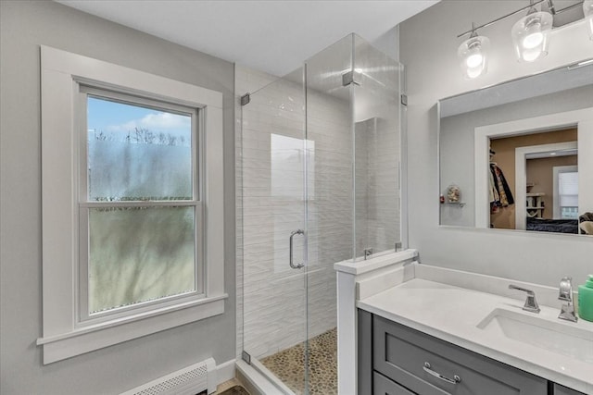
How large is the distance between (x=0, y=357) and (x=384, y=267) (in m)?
1.93

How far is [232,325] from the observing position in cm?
213

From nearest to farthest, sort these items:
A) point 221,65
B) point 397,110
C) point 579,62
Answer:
point 579,62 → point 397,110 → point 221,65

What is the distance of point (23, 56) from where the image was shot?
4.50 feet

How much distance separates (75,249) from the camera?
153 cm

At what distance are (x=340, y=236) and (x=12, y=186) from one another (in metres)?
1.68

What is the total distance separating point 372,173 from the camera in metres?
1.61

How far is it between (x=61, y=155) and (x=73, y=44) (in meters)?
0.62

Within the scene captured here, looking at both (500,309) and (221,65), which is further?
(221,65)

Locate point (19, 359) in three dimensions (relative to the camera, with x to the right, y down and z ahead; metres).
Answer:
(-1.36, 0.80, 1.36)

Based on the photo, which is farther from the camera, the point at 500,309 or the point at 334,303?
the point at 334,303

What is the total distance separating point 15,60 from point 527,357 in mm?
2423

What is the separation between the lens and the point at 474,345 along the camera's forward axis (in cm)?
90

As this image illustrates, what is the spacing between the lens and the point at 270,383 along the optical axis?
74.1 inches

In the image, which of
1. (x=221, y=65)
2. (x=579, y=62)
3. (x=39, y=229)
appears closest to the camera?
(x=579, y=62)

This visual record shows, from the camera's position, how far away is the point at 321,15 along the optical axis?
154cm

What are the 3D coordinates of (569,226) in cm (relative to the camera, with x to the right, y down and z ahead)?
(116, 12, 117)

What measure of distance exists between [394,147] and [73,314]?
2083 mm

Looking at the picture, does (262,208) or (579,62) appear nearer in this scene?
(579,62)

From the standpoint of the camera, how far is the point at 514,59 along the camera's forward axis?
132cm

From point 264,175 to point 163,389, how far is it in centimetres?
158

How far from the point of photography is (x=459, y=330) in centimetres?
97

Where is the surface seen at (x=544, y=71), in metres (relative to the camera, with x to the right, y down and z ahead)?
(1.10, -0.56, 1.22)
